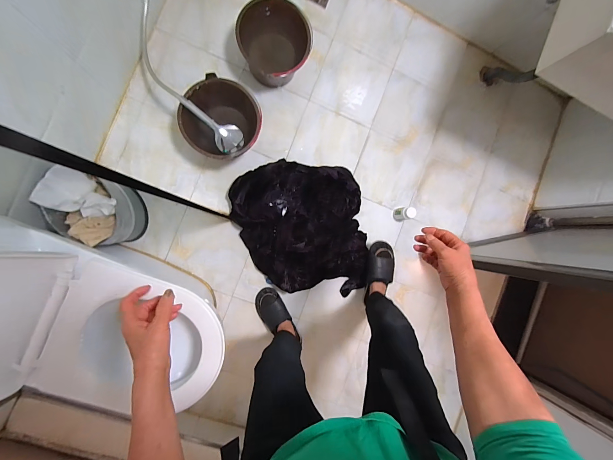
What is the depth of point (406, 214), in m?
1.204
